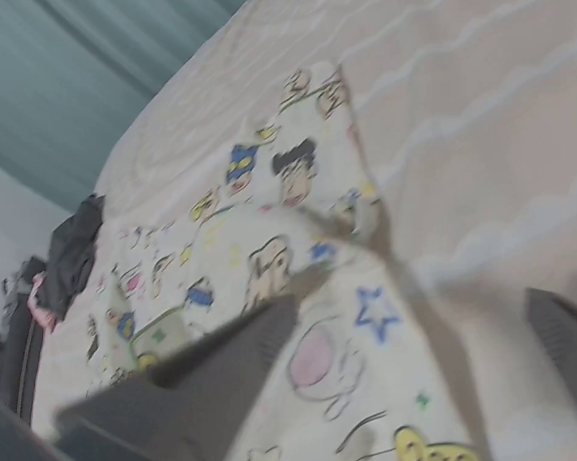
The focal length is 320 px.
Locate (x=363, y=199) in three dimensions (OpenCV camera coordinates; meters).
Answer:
(0.041, -0.016, 0.176)

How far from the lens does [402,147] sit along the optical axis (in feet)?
0.568

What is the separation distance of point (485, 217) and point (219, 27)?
1.594m

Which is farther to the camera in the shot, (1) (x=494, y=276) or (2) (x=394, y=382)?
(2) (x=394, y=382)

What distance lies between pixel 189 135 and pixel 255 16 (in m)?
0.426

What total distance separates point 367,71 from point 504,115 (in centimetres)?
13.6

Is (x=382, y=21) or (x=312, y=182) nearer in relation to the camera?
(x=312, y=182)

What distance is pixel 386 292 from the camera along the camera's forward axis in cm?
14.4

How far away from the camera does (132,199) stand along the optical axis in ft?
2.136

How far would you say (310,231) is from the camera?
167 millimetres

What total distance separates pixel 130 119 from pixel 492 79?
6.743 feet

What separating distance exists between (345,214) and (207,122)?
1.278 ft

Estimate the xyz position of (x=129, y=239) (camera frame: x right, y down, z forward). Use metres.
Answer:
(-0.248, 0.023, 0.508)

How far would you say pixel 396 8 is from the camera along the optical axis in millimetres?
243

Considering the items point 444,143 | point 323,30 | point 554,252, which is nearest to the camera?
point 554,252

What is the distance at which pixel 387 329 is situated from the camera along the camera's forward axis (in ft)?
0.459

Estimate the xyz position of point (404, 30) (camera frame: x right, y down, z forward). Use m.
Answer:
(0.090, -0.169, 0.220)

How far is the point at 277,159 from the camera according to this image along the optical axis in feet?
0.837

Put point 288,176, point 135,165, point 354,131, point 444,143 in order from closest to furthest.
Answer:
point 444,143, point 354,131, point 288,176, point 135,165

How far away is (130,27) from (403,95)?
5.534 feet

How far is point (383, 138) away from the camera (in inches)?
7.43

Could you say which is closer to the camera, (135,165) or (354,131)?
(354,131)

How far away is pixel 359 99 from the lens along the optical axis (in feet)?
0.732
